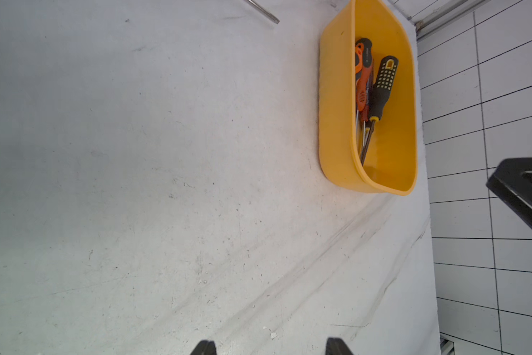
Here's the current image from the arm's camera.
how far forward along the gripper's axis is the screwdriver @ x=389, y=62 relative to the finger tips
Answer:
That'd be 0.349 m.
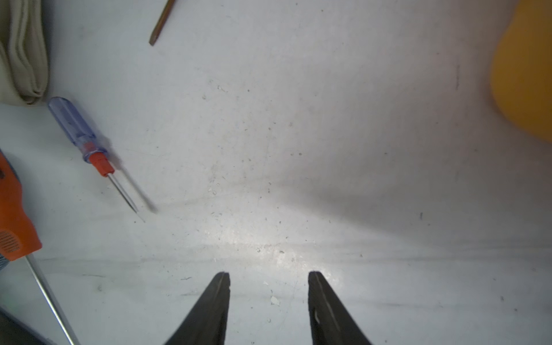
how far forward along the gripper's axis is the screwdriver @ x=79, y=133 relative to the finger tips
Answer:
That'd be 0.129 m.
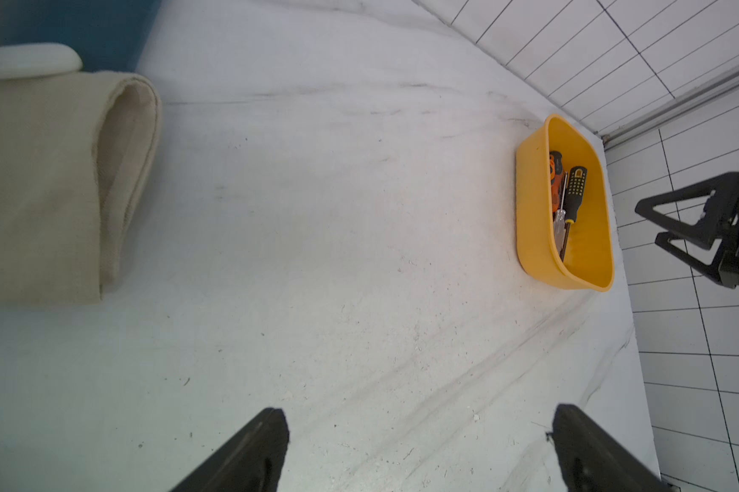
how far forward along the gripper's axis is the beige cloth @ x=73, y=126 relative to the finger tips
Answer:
That'd be 0.110 m.
